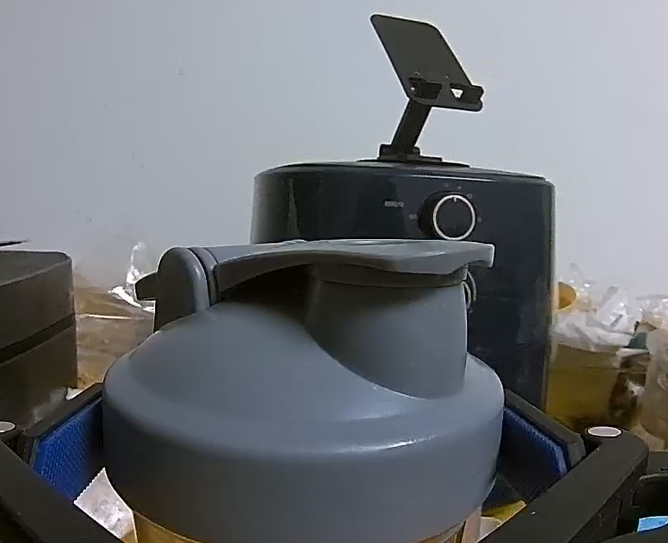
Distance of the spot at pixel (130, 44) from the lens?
81.5 cm
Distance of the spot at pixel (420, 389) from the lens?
10.8 cm
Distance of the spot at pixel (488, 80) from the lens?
91.8 cm
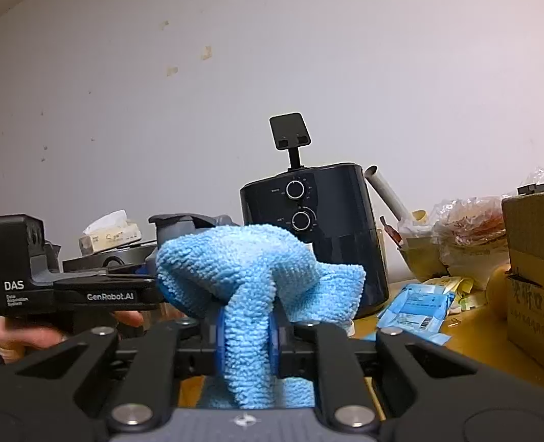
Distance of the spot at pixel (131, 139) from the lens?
130.6 cm
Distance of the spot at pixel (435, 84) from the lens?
108.0 cm
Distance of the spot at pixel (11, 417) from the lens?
4.6 cm
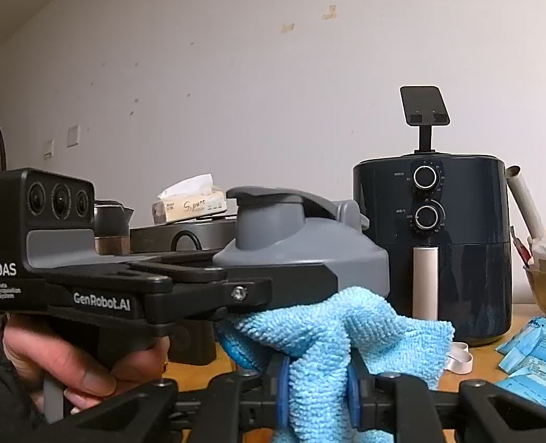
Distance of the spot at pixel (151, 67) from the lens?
139.9 cm
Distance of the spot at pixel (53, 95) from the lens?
172.8 cm
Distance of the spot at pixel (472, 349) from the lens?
50.7 cm
